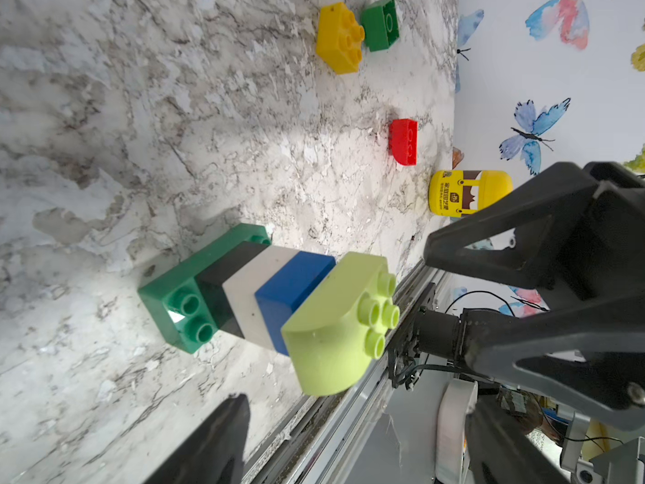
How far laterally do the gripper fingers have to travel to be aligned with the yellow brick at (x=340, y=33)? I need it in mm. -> About 10 mm to the left.
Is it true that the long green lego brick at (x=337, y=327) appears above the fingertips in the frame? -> Yes.
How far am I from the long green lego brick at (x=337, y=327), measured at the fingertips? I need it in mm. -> 24 mm from the fingertips.
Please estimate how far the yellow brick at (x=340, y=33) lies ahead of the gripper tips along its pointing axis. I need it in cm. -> 19.2 cm or so.
